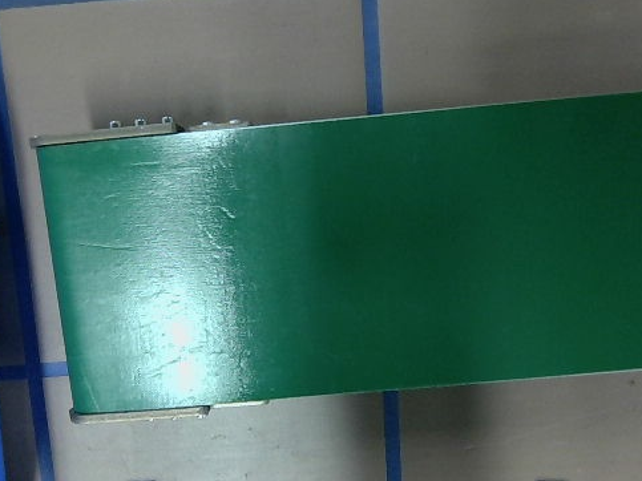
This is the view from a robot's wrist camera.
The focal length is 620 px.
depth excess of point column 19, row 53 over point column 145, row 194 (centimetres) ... 6.2
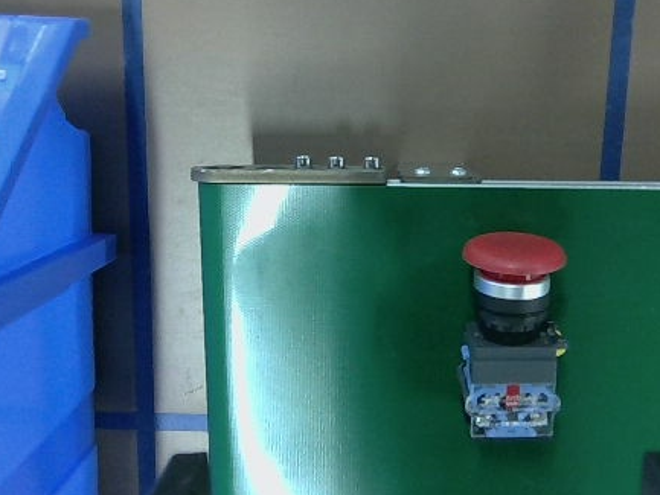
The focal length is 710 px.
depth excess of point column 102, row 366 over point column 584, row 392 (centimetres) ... 9.2
